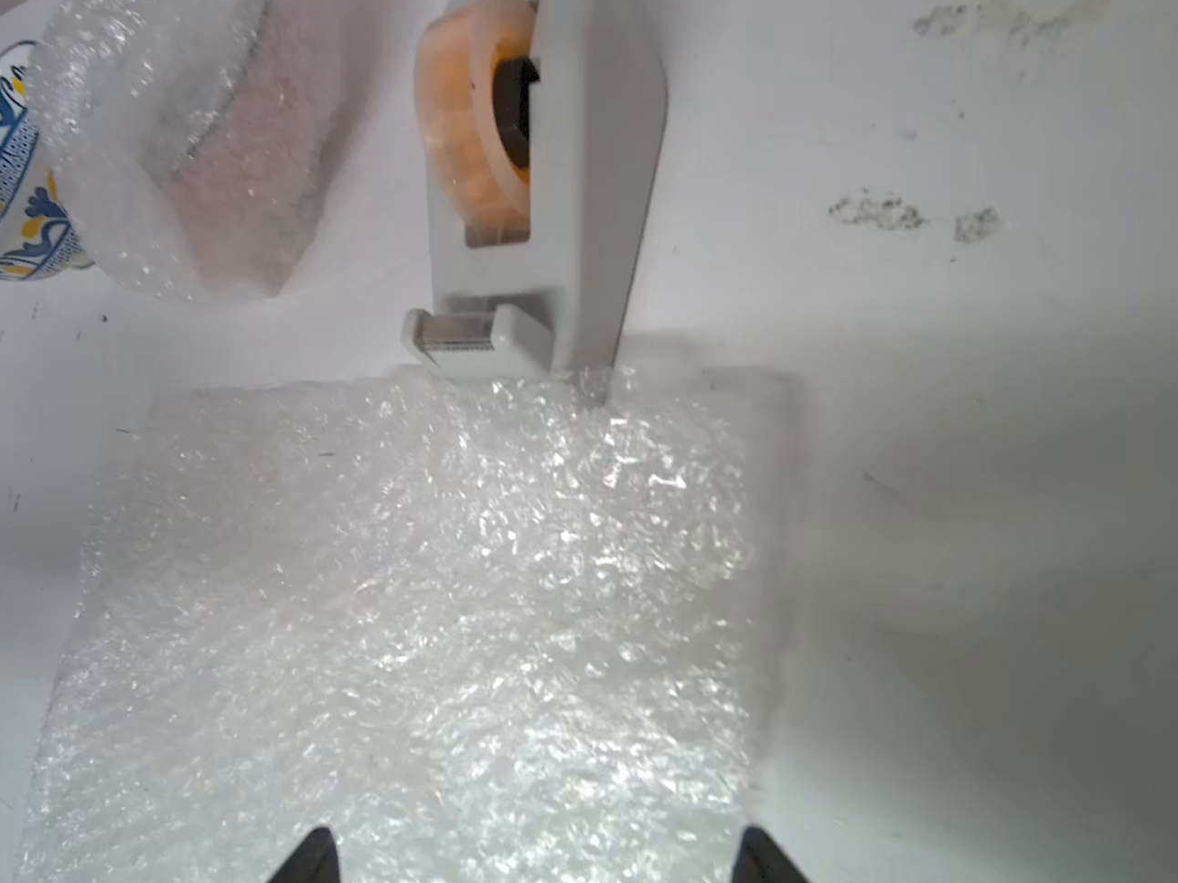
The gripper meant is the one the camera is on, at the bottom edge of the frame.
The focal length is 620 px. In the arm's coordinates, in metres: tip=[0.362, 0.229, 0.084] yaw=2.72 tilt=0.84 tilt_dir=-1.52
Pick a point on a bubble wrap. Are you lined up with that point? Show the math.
Bubble wrap: pixel (427, 631)
Spot straight below the gripper: (665, 794)
Error right in the picture ≈ -0.075 m
Error up in the picture ≈ 0.041 m
Picture right, in the arm's axes = (cos(yaw), sin(yaw)) = (cos(2.72), sin(2.72)) = (-0.912, 0.409)
Picture up, in the arm's axes = (-sin(yaw), cos(yaw)) = (-0.409, -0.912)
Move = error right × picture right + error up × picture up = -0.075 × (-0.912, 0.409) + 0.041 × (-0.409, -0.912) = (0.052, -0.068) m
Target = tip + move = (0.362, 0.229) + (0.052, -0.068) = (0.414, 0.161) m
Distance to move = √(0.052² + (-0.068)²) = 0.086 m
Lined up (within 0.02 m)? 0.086 ≥ 0.02, so no
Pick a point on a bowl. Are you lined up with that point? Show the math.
Bowl: pixel (1, 230)
Spot straight below the gripper: (665, 794)
Error right in the picture ≈ -0.291 m
Error up in the picture ≈ 0.215 m
Picture right, in the arm's axes = (cos(yaw), sin(yaw)) = (cos(2.72), sin(2.72)) = (-0.912, 0.409)
Picture up, in the arm's axes = (-sin(yaw), cos(yaw)) = (-0.409, -0.912)
Move = error right × picture right + error up × picture up = -0.291 × (-0.912, 0.409) + 0.215 × (-0.409, -0.912) = (0.177, -0.315) m
Target = tip + move = (0.362, 0.229) + (0.177, -0.315) = (0.539, -0.086) m
Distance to move = √(0.177² + (-0.315)²) = 0.361 m
Lined up (within 0.02 m)? 0.361 ≥ 0.02, so no
